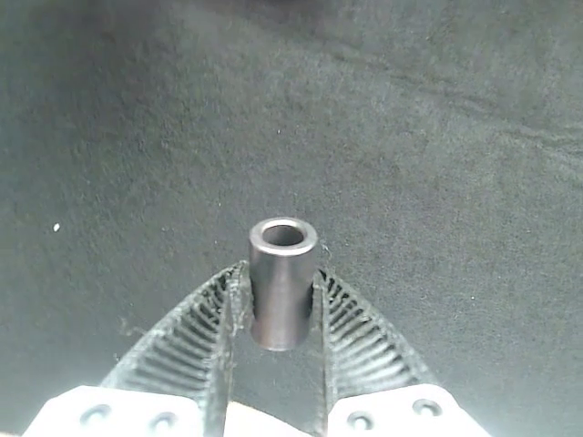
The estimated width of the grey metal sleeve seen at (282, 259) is 1.8 cm.
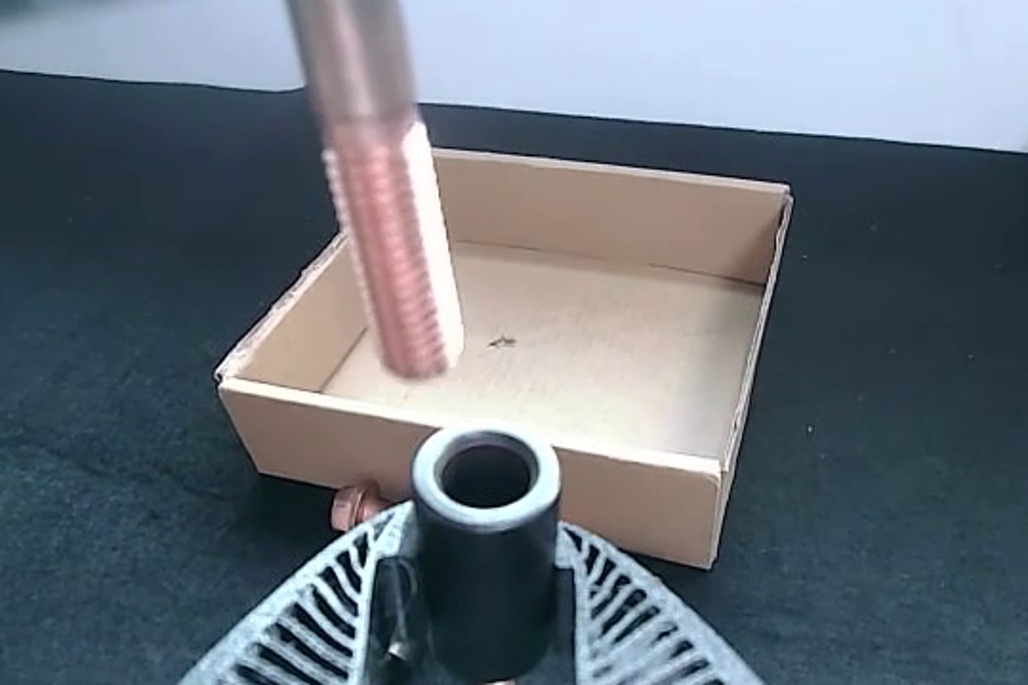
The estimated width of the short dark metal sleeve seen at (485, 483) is 1.9 cm.
